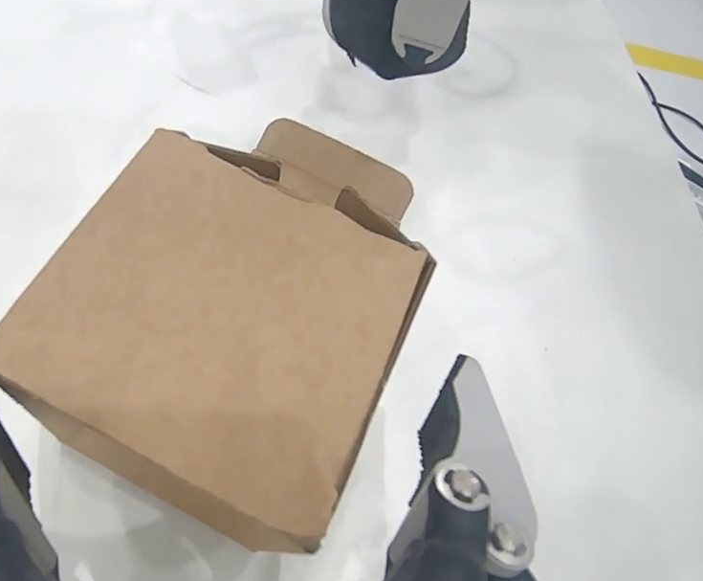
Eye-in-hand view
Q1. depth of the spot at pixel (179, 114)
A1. 23.2 centimeters, roughly.

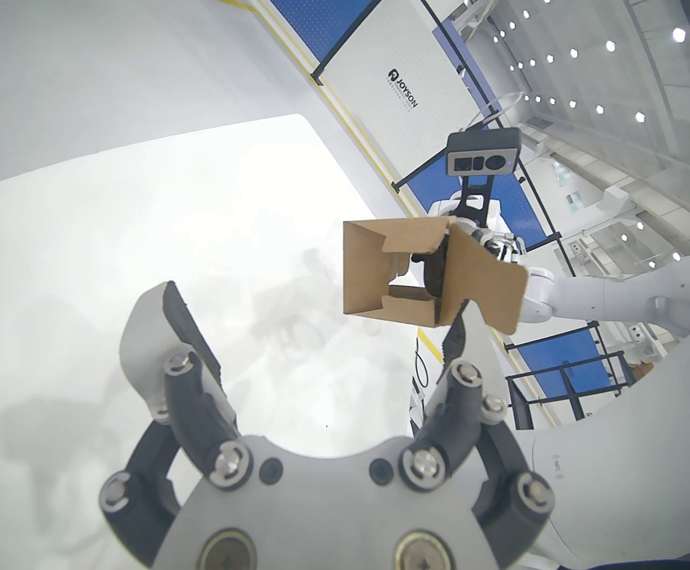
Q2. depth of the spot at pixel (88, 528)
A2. 14.8 centimeters, roughly.

